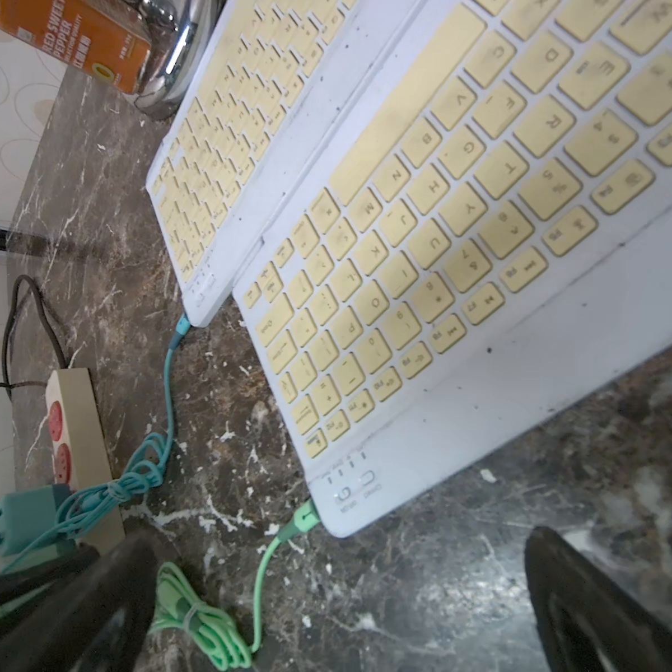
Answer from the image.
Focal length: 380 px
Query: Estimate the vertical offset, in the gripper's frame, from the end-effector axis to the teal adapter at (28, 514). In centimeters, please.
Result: 16.4 cm down.
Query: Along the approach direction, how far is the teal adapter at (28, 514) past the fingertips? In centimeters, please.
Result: 14.1 cm.
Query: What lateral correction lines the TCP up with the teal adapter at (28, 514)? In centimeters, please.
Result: 24.9 cm left.
